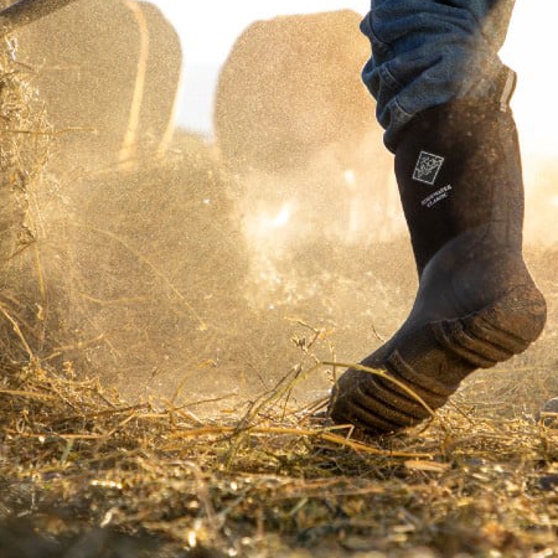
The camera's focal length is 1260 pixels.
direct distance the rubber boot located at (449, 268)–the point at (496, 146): 0.16 m
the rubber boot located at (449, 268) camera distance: 1.52 m
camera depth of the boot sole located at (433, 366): 1.50 m
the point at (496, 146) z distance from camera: 1.55 m
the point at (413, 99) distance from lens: 1.54 m
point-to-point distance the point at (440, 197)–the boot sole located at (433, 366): 0.21 m
